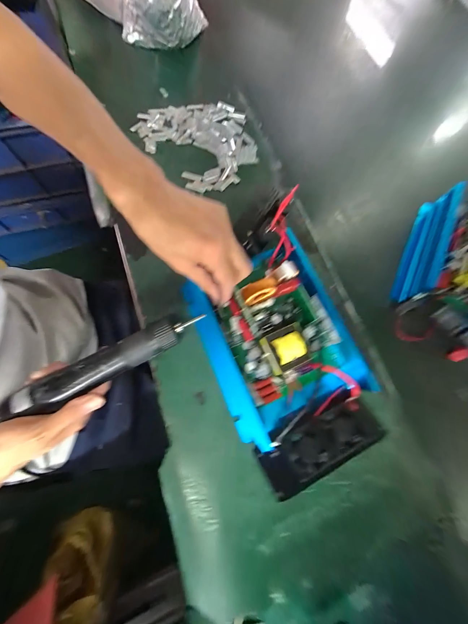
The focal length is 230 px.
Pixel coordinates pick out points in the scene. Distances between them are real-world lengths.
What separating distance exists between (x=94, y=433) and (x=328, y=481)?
0.35 metres

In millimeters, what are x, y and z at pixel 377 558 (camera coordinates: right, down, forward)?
(152, 261, 239)

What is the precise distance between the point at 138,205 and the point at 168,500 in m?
0.30

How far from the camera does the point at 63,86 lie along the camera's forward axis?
0.20 m

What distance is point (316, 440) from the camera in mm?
228

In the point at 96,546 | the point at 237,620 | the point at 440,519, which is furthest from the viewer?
the point at 96,546

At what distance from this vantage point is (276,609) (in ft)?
0.73

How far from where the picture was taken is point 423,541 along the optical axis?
9.76 inches

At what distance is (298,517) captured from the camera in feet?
0.80

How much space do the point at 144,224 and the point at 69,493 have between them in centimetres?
110.5

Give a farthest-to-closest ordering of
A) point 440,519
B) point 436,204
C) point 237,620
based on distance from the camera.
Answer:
point 436,204 → point 440,519 → point 237,620

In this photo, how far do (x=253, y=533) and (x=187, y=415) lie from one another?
136 millimetres

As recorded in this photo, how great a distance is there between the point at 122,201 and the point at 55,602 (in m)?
1.03

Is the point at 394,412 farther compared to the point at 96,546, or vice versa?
the point at 96,546

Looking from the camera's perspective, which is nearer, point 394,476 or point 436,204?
point 394,476

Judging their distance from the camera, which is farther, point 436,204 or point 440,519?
point 436,204

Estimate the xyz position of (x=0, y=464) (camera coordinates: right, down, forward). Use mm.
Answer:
(-223, 146, 216)

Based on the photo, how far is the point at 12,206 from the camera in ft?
2.34

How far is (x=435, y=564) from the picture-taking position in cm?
24.1

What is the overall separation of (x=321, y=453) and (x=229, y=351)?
139 millimetres

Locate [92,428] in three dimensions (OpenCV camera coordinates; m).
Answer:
(-0.228, 0.187, 0.364)

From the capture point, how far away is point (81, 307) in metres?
0.40

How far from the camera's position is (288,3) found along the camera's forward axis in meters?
0.69
